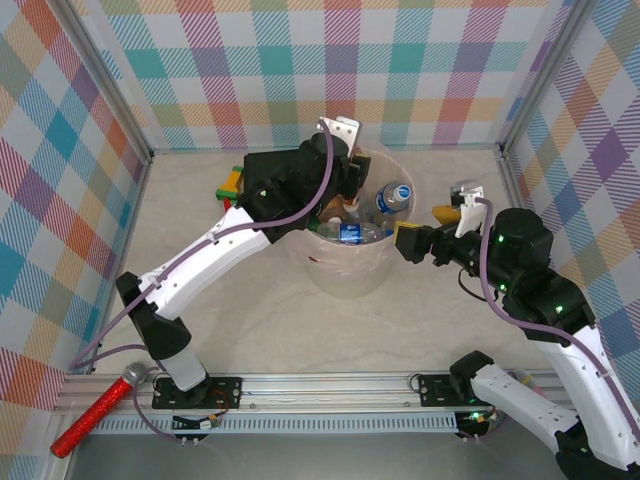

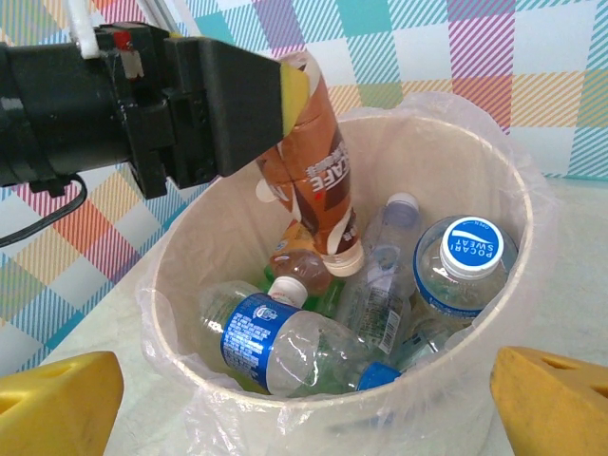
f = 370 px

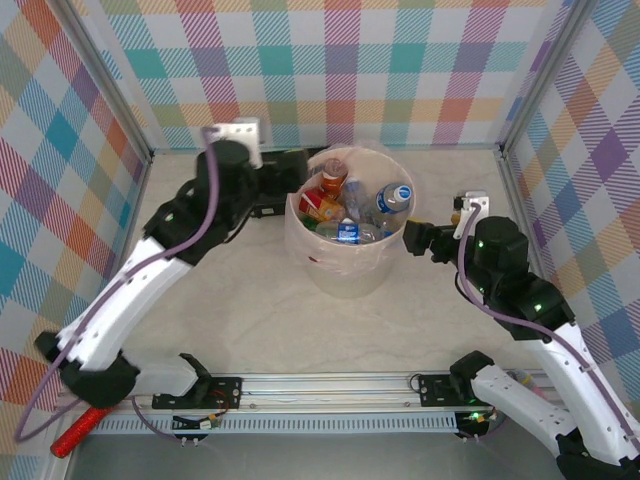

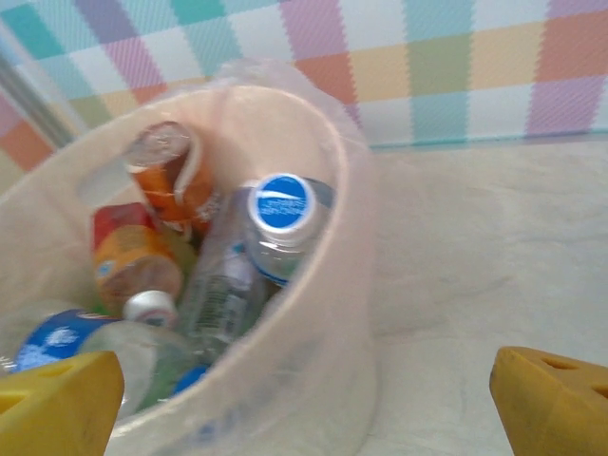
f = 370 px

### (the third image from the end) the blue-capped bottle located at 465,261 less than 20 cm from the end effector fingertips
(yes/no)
Yes

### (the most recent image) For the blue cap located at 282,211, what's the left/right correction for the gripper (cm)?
Compared with the fingertips, the blue cap located at 282,211 sits off to the side by 1.0 cm left.

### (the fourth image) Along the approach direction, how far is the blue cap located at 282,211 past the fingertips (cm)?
Along the tool axis, the blue cap located at 282,211 sits beyond the tool tip by 9.1 cm.

